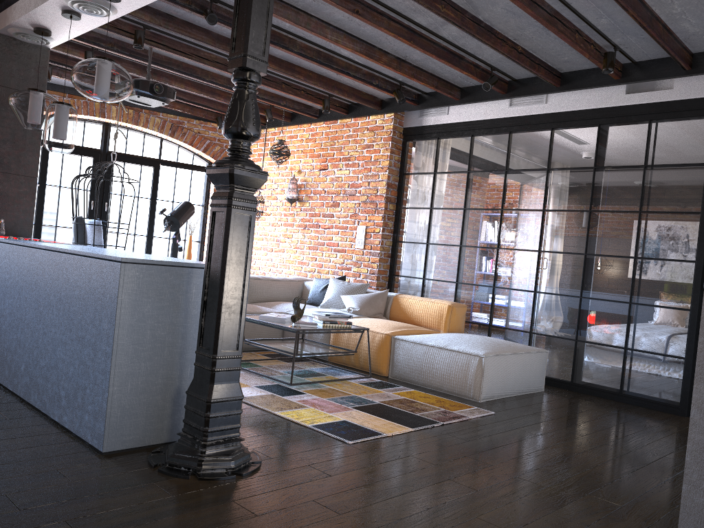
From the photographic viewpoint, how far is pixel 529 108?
570cm

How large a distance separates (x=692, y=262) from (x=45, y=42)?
5.32 meters

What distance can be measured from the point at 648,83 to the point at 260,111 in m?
4.31

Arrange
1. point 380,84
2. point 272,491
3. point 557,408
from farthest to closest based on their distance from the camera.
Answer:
point 380,84
point 557,408
point 272,491

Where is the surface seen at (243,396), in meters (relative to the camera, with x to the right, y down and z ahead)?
(-0.47, 0.55, 2.64)

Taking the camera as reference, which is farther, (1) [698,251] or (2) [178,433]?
(1) [698,251]

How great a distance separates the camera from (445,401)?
4295 mm

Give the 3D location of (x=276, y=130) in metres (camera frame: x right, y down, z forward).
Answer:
(-0.99, -1.82, 8.04)

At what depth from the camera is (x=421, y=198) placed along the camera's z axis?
656 centimetres

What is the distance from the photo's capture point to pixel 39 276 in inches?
126

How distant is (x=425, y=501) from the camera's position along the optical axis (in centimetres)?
243

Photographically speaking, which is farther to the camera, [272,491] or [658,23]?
[658,23]

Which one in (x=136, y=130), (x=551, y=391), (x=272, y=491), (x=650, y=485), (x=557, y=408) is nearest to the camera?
(x=272, y=491)

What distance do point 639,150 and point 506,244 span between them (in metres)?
1.41

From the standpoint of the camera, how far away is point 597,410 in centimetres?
455

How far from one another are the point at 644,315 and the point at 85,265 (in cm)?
417

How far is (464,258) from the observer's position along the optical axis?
20.1 feet

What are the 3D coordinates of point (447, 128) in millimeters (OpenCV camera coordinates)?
(992, -1456, 6350)

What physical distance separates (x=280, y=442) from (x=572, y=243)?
346 centimetres

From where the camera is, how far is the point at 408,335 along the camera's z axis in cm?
503

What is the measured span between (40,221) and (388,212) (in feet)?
14.9

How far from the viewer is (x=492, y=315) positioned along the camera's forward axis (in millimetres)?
5868
